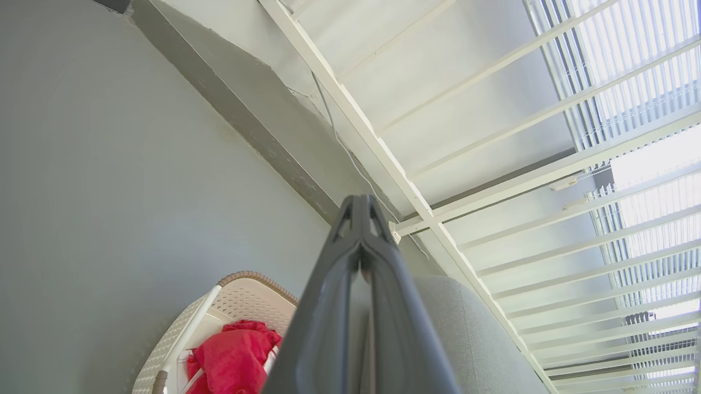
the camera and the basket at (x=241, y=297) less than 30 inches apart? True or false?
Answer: True
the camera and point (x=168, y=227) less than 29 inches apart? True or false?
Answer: True
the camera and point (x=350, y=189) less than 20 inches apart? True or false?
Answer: False
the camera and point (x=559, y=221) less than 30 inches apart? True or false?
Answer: False
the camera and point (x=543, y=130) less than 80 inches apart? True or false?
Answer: True
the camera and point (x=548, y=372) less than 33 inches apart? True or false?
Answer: False
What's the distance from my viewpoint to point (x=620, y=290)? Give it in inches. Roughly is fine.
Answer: 43
